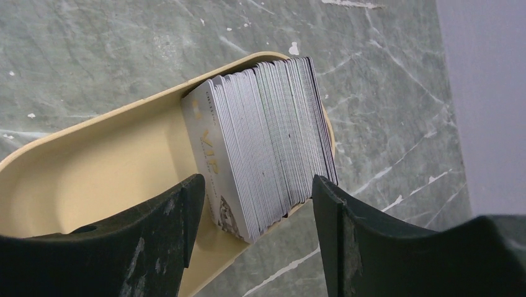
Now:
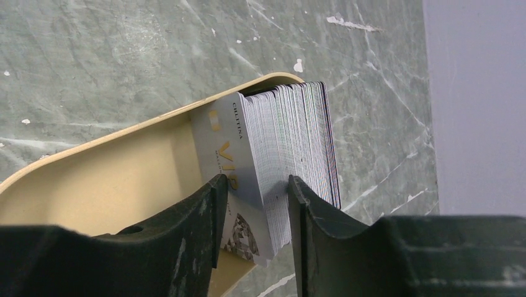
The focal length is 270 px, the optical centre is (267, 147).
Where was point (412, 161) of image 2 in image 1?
[431, 141]
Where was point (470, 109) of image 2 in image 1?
[493, 80]
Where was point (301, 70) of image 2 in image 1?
[297, 53]
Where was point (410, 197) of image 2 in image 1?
[431, 178]
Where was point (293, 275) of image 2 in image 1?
[303, 258]
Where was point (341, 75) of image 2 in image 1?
[342, 55]
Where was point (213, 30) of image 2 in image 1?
[201, 20]
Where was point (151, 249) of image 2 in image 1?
on the gripper
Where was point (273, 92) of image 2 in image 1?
[253, 69]
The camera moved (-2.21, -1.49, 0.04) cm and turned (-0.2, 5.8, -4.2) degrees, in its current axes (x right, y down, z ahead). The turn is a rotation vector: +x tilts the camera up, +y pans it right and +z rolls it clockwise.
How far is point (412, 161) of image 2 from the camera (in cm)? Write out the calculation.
In image 1: (431, 141)
Lens distortion: small
Corrected for the turn = (431, 141) rotated by (0.2, -5.8, 4.2) degrees = (396, 151)
Shift in x = 396 − 412 = -16 px
Pixels from centre = 396 − 267 = 129 px
Depth = (focal length × move right − pixels from centre × move ahead) / shift = (270 × (-2.21) − 129 × 0.04) / (-16) = (-596.7 − 5.16) / (-16) = -601.86 / (-16) = 37.6 cm
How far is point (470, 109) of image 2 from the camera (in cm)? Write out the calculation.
In image 1: (493, 80)
Lens distortion: small
Corrected for the turn = (493, 80) rotated by (0.2, -5.8, 4.2) degrees = (454, 99)
Shift in x = 454 − 470 = -16 px
Pixels from centre = 454 − 267 = 187 px
Depth = (focal length × move right − pixels from centre × move ahead) / shift = (270 × (-2.21) − 187 × 0.04) / (-16) = (-596.7 − 7.48) / (-16) = -604.18 / (-16) = 37.8 cm
